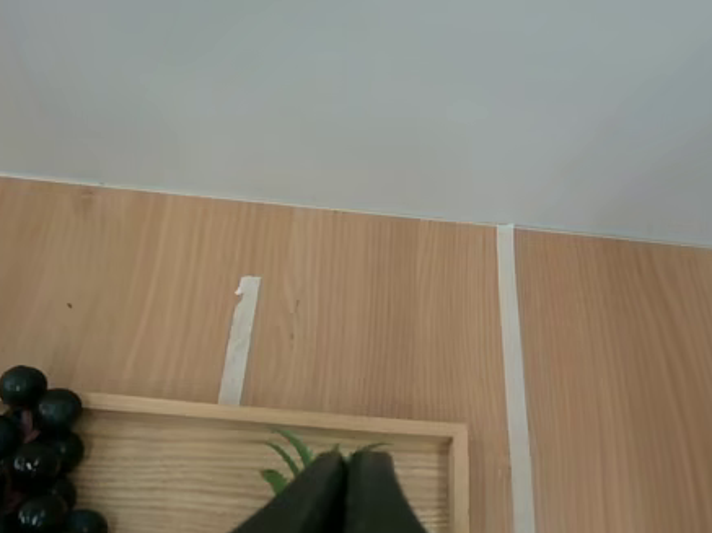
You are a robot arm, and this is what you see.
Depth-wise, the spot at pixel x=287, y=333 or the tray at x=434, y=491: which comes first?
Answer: tray at x=434, y=491
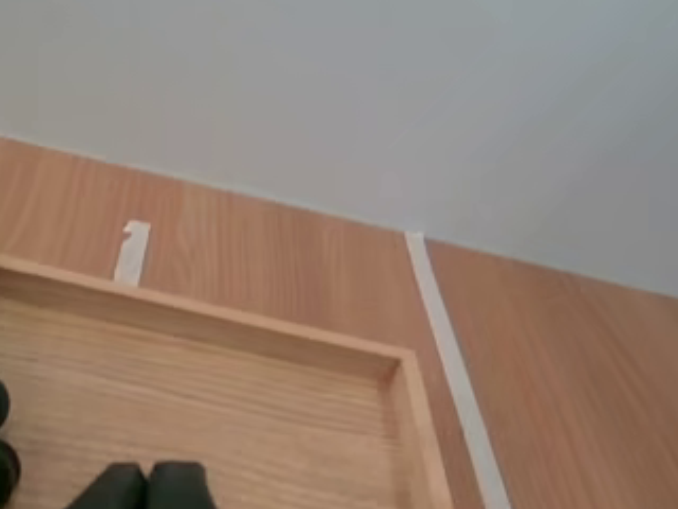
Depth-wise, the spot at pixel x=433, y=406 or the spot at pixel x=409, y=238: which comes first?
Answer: spot at pixel x=433, y=406
